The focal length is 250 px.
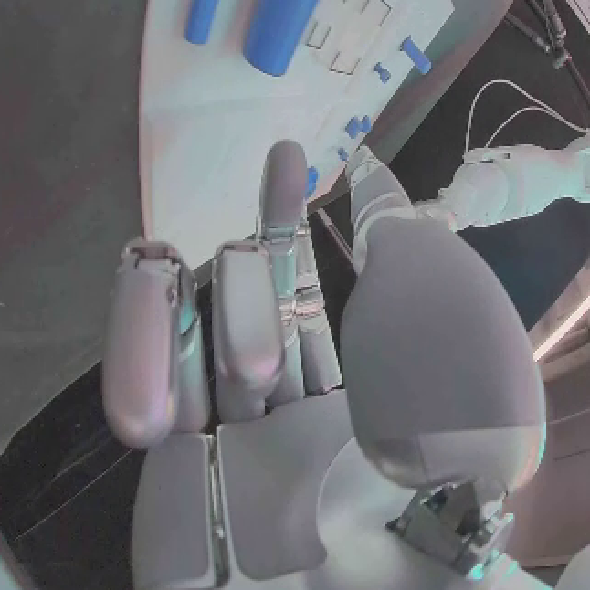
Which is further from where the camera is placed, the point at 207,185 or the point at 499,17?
the point at 499,17

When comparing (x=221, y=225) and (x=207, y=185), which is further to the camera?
(x=221, y=225)

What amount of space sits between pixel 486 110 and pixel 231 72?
2.580 ft

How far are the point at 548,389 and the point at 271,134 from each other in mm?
3264

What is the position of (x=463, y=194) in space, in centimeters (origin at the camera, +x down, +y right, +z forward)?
(-12.5, 26.8, 31.9)

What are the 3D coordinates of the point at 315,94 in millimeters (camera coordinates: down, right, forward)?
(-168, 16, 223)

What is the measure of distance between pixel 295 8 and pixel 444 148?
30.46 inches

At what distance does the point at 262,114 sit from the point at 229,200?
0.099 meters

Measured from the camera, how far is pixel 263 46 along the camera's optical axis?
11.9 cm

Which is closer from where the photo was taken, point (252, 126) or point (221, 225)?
point (252, 126)

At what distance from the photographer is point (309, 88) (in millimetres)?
210

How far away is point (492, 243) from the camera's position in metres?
0.777

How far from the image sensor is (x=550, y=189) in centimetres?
26.0

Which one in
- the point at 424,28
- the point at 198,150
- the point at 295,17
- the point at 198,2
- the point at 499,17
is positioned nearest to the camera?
the point at 198,2

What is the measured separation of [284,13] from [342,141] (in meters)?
0.287

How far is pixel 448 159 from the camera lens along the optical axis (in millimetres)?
646

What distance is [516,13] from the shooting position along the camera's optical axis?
31.1 cm

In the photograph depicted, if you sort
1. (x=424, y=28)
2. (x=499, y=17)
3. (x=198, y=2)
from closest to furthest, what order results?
(x=198, y=2), (x=424, y=28), (x=499, y=17)

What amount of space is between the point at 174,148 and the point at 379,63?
25.1 centimetres

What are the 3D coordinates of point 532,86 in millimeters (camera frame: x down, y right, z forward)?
(-467, 670, 373)

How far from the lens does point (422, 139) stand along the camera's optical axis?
68.2cm

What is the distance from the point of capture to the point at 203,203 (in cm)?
24.3

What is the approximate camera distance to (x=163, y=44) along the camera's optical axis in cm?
9.9
